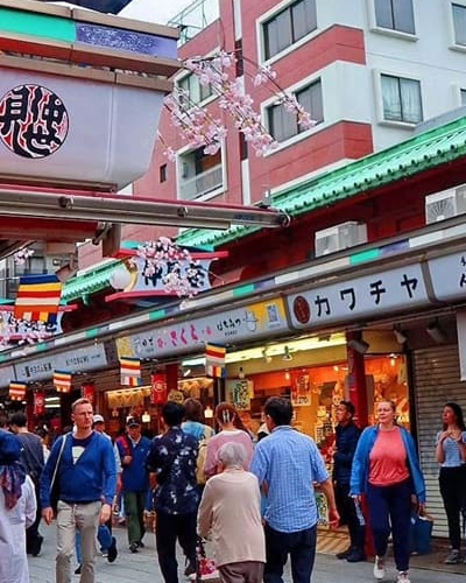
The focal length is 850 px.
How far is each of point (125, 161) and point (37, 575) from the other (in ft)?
29.4

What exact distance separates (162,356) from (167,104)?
12084 millimetres

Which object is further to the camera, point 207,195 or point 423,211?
point 207,195

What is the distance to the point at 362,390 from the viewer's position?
13857 millimetres

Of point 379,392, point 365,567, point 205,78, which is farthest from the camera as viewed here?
point 379,392

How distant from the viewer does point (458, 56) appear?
26362mm

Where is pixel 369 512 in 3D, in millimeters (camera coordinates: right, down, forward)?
(1594, 2567, 9772)

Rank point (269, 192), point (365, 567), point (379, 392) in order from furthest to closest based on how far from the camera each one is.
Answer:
1. point (269, 192)
2. point (379, 392)
3. point (365, 567)

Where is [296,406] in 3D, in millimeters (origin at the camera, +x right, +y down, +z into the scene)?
(1223, 2196, 16205)

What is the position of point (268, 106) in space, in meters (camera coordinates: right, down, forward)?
(1.06, -5.44, 25.08)

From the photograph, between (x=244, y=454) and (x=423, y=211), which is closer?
(x=244, y=454)

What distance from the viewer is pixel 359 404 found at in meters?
13.8

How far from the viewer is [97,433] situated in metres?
8.72

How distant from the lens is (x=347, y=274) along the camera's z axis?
12152mm

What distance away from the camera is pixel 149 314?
1778cm

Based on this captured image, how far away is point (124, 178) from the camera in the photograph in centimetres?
421

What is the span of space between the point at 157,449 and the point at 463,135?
5.89 m

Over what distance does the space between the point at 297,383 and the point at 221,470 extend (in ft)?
30.2

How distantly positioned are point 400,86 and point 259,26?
201 inches

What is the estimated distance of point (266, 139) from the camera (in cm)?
720

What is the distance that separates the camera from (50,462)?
342 inches

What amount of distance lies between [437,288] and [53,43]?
303 inches

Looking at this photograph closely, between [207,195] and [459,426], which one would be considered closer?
[459,426]
